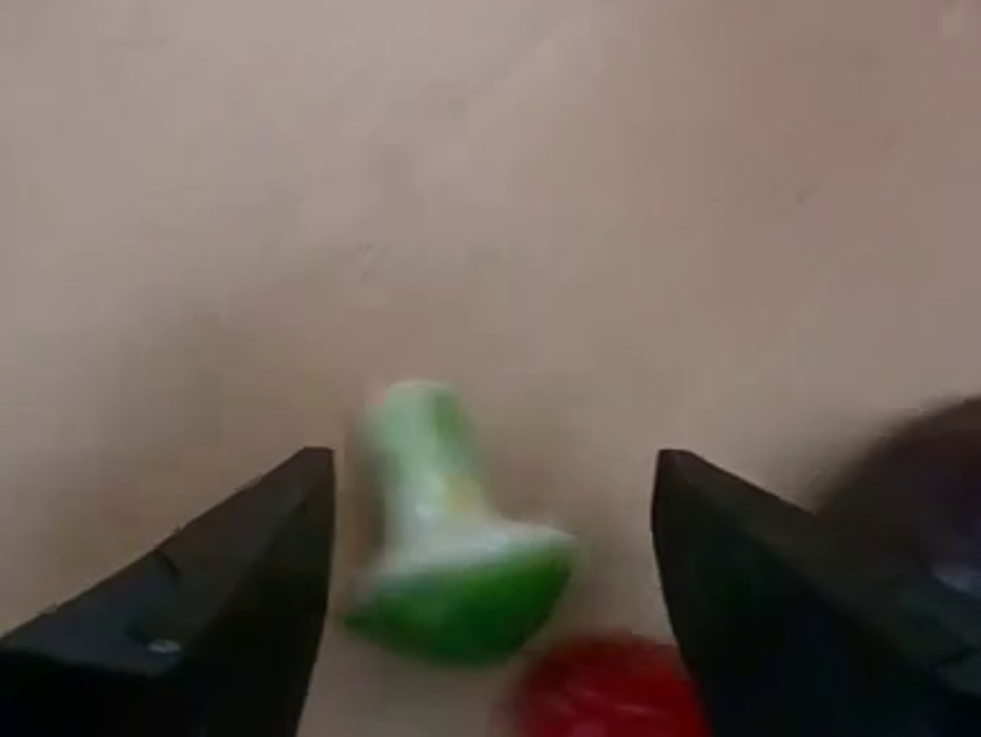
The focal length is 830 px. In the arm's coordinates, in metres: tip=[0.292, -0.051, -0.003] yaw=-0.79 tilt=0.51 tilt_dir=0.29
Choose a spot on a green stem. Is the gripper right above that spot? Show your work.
Green stem: pixel (437, 514)
Going straight down, the gripper lands at: (469, 490)
Offset right in the image: about -0.008 m
Offset up in the image: about -0.002 m
Image right, in the arm's axes = (cos(yaw), sin(yaw)) = (cos(-0.79), sin(-0.79)) = (0.704, -0.710)
Image up, in the arm's axes = (-sin(yaw), cos(yaw)) = (0.710, 0.704)
Move = offset right * image right + offset up * image up = -0.008 * (0.704, -0.710) + (-0.002) * (0.710, 0.704) = (-0.007, 0.004) m
Goal = tip + move = (0.292, -0.051) + (-0.007, 0.004) = (0.285, -0.047) m
Length of the move = sqrt((-0.007)^2 + 0.004^2) = 0.008 m
Lined up (within 0.02 m)? 0.008 < 0.02, so yes
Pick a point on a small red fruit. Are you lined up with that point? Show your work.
Small red fruit: pixel (617, 722)
Going straight down, the gripper lands at: (469, 490)
Offset right in the image: about 0.015 m
Offset up in the image: about -0.028 m
Image right, in the arm's axes = (cos(yaw), sin(yaw)) = (cos(-0.79), sin(-0.79)) = (0.704, -0.710)
Image up, in the arm's axes = (-sin(yaw), cos(yaw)) = (0.710, 0.704)
Move = offset right * image right + offset up * image up = 0.015 * (0.704, -0.710) + (-0.028) * (0.710, 0.704) = (-0.009, -0.030) m
Goal = tip + move = (0.292, -0.051) + (-0.009, -0.030) = (0.283, -0.081) m
Length of the move = sqrt((-0.009)^2 + (-0.030)^2) = 0.031 m
Lined up (within 0.02 m)? 0.031 >= 0.02, so no
